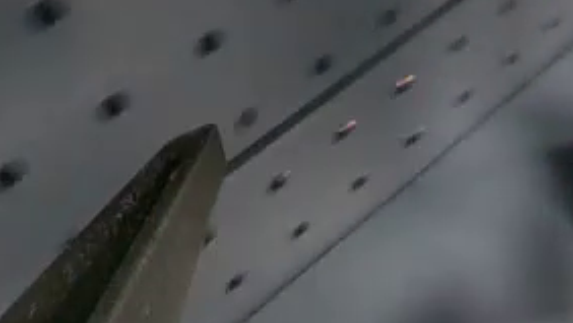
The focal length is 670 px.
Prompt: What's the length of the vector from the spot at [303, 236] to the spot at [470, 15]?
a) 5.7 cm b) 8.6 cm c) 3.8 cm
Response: b

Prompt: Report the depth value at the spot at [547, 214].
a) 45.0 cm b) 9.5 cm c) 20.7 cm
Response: c

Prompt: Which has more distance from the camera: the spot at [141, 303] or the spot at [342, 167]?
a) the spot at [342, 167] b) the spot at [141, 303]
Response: a

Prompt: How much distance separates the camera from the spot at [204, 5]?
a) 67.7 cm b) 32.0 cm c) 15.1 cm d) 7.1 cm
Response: c

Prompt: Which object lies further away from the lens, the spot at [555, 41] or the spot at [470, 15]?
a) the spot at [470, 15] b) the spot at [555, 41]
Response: b

